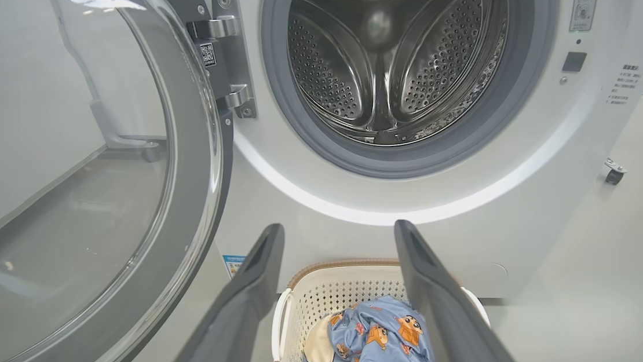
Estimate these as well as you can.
Please tell me the depth of pixel column 433, row 16 as seen from the camera. Report lengths in mm. Just the number. 590
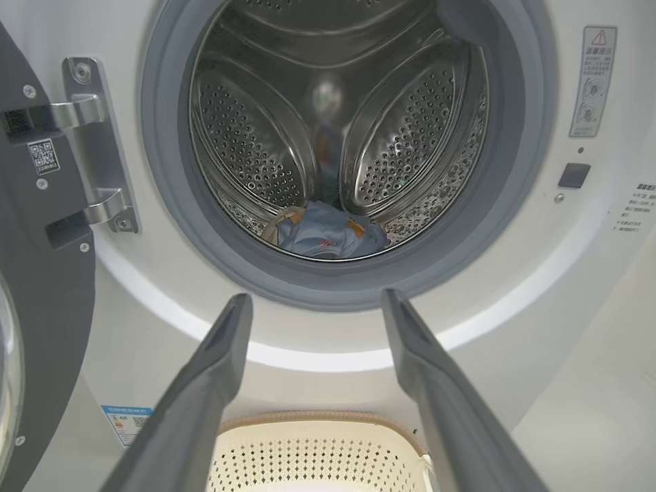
Please tell me the depth of pixel column 631, row 422 as seen from the camera. Report lengths in mm. Just the number. 664
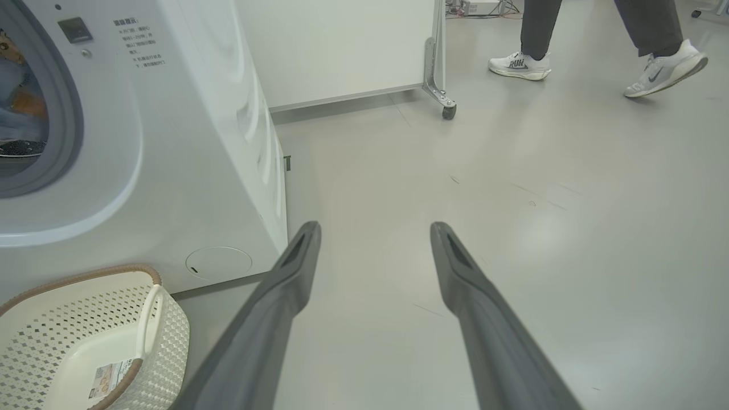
Please tell me the depth of pixel column 663, row 313 as seen from the camera. Report lengths in mm. Just the number. 471
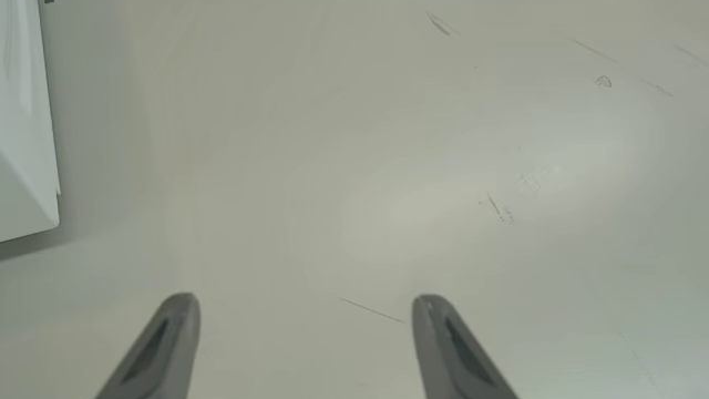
Please tell me the depth of pixel column 258, row 113 as seen from the camera. Report lengths in mm. Just the number. 616
